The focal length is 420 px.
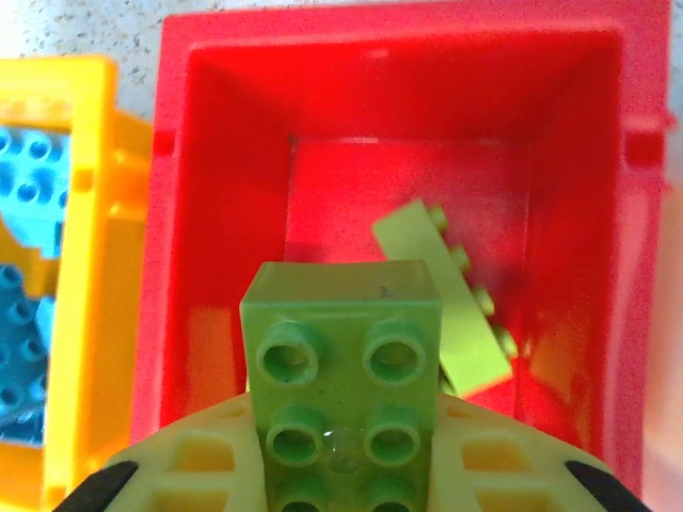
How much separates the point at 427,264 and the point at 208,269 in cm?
6.9

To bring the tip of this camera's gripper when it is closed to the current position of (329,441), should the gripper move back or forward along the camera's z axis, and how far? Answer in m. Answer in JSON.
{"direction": "back", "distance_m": 0.022}

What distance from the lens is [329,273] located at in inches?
2.92

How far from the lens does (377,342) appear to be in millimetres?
61

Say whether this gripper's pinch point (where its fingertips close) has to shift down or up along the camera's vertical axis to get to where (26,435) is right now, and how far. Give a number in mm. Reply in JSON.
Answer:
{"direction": "down", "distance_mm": 42}

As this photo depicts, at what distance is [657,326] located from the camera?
0.150 meters

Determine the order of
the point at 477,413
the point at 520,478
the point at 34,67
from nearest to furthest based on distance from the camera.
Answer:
the point at 520,478
the point at 477,413
the point at 34,67

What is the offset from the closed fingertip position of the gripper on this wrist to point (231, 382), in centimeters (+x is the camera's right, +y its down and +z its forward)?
(-4.0, 0.7, 5.0)

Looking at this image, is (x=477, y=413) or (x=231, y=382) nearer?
(x=477, y=413)

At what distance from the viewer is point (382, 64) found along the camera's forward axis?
0.108 metres

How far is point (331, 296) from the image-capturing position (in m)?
0.065

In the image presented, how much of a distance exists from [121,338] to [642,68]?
0.151 meters

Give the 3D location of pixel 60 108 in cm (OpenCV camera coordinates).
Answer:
(-8.7, -4.7, 12.7)

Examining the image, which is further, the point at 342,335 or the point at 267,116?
the point at 267,116

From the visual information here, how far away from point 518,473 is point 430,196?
0.121m

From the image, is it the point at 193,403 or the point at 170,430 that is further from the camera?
the point at 193,403

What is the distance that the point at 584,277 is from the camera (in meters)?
0.102

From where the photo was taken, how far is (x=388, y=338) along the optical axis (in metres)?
0.061

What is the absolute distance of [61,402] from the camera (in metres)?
0.115

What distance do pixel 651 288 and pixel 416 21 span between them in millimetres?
77

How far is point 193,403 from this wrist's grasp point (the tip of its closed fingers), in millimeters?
54

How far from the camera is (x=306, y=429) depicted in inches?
2.64

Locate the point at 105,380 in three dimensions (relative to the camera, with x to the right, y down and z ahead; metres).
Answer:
(-0.070, 0.036, 0.123)

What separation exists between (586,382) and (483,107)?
0.084 metres

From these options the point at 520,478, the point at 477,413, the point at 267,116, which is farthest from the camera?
the point at 267,116

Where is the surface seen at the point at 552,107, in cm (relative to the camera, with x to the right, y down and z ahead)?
(6.2, -4.6, 12.3)

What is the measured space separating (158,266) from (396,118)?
0.302 ft
